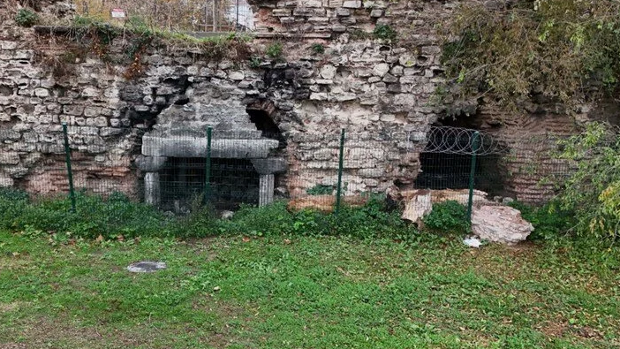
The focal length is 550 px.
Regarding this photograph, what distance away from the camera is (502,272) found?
692cm

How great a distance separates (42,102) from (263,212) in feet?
12.8

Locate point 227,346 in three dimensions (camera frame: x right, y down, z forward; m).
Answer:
(-0.71, 1.48, 4.69)

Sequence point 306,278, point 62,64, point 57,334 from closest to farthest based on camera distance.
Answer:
point 57,334
point 306,278
point 62,64

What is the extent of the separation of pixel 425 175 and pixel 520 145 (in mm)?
1569

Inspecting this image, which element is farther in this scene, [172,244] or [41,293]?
[172,244]

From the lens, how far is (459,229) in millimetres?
8006

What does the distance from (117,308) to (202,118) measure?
12.7 ft

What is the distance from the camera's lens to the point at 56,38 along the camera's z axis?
827 centimetres

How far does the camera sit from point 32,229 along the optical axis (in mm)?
7346

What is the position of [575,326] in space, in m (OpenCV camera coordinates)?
(2.56, 1.48, 5.61)

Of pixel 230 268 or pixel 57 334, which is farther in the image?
pixel 230 268

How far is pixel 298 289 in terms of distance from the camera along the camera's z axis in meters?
5.97

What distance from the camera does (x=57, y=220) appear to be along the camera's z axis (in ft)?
24.6

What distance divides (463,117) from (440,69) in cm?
103

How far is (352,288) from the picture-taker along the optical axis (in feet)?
20.0

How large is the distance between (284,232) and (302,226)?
287 mm

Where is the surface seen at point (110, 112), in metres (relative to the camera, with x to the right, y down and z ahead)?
(-3.11, -0.97, 8.39)

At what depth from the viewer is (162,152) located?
27.4ft

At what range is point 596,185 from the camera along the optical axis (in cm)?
685

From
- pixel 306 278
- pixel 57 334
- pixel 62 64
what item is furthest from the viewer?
pixel 62 64

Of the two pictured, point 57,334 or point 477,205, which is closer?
point 57,334

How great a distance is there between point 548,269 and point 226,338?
4280 mm
